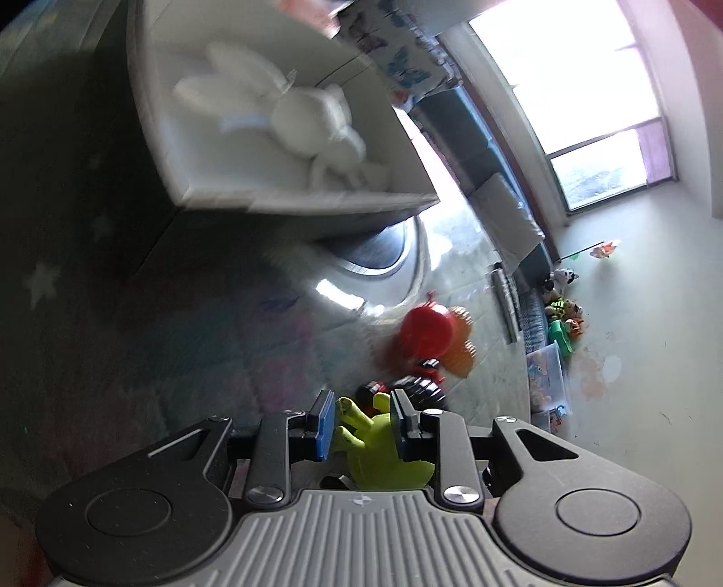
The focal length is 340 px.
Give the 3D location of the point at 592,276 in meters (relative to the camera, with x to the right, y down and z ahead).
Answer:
(1.831, -0.339, 2.224)

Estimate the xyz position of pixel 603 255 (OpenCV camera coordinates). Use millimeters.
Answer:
(1917, -505, 2157)

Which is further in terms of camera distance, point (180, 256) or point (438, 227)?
point (438, 227)

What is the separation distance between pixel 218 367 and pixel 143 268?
0.209 feet

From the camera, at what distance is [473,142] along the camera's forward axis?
5.663 feet

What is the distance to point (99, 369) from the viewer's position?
11.2 cm

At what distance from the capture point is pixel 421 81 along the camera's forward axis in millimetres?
1314

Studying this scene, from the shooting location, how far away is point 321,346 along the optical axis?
225 mm

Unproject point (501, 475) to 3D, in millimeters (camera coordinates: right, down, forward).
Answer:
(37, 42, 77)

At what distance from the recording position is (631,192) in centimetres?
228.1

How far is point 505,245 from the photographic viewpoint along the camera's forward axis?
2.005 metres

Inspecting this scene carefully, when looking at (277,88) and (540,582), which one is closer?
(540,582)

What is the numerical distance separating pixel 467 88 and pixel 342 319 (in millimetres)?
2344

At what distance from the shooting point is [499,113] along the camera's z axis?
6.911 ft

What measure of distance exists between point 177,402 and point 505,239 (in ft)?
7.128

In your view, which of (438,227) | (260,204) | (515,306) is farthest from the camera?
(515,306)

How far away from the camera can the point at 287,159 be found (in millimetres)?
236

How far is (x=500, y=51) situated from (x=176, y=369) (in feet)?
9.595

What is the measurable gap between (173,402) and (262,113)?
0.662 ft

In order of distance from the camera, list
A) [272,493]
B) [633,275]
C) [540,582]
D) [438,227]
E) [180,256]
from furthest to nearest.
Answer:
[633,275], [438,227], [180,256], [272,493], [540,582]

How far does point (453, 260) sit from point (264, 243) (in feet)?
1.177

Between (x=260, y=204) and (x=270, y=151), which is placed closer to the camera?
(x=260, y=204)

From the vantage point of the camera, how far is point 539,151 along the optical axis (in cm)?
228.4
